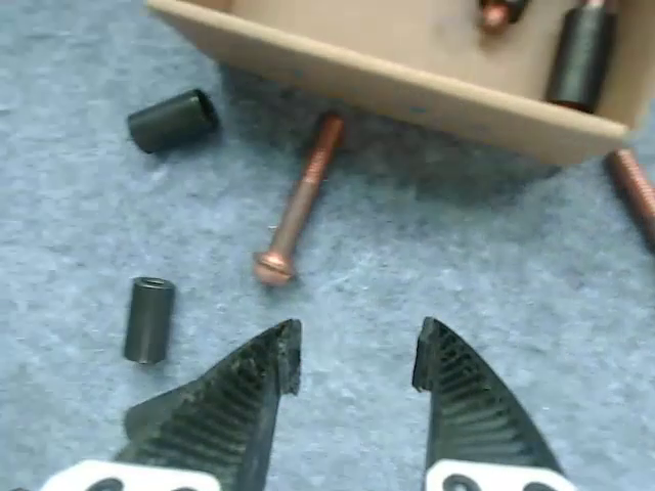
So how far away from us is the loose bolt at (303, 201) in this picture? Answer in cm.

Approximately 18.8 cm.

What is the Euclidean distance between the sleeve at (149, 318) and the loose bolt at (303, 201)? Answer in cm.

Approximately 8.2 cm.

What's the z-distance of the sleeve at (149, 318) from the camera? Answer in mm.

Approximately 195 mm.

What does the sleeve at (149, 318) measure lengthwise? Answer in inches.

Approximately 1.4 in.

